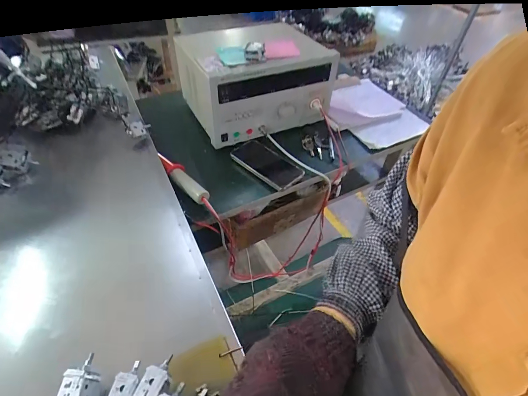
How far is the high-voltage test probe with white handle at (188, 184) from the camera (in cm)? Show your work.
Opposite edges: (173, 169), (207, 199)
True size ~ 9.0 cm
Size in pixels = sqrt((207 - 173)**2 + (199 - 169)**2) = 45 px
Focal length ~ 320 px
Distance from the camera = focal length * true size / size in pixels = 320 * 9.0 / 45 = 64.0 cm
